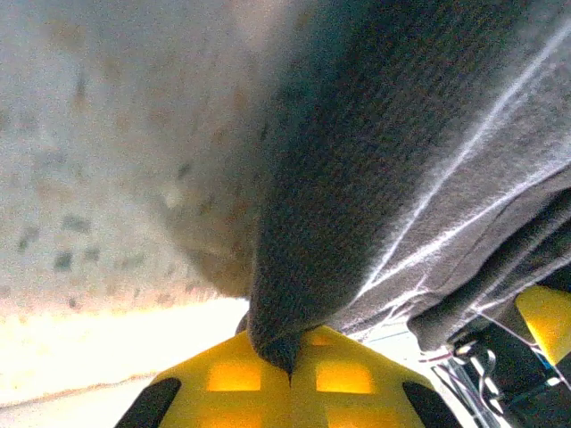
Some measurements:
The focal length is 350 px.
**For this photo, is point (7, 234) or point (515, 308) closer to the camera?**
point (7, 234)

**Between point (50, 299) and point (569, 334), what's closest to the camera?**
point (50, 299)

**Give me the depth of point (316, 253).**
6.7cm

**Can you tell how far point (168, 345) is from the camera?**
10.8cm

